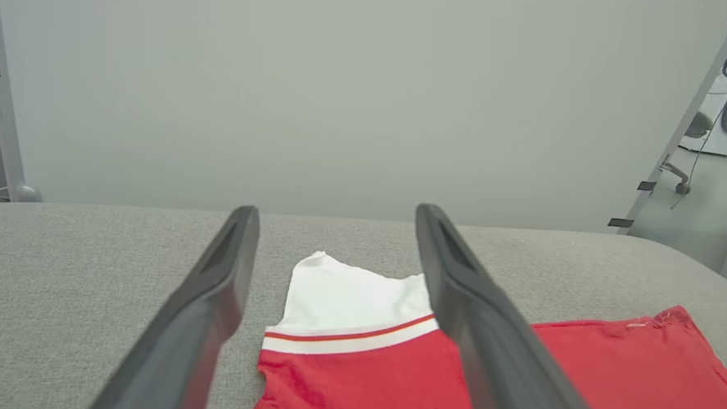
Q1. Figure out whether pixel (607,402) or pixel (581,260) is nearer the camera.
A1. Pixel (607,402).

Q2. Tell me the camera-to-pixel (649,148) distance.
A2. ~82.3 cm.

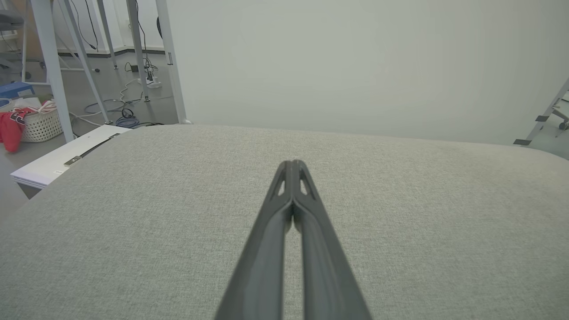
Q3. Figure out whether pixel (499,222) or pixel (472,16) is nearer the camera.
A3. Pixel (499,222).

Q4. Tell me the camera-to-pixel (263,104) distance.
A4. ~68.5 cm.

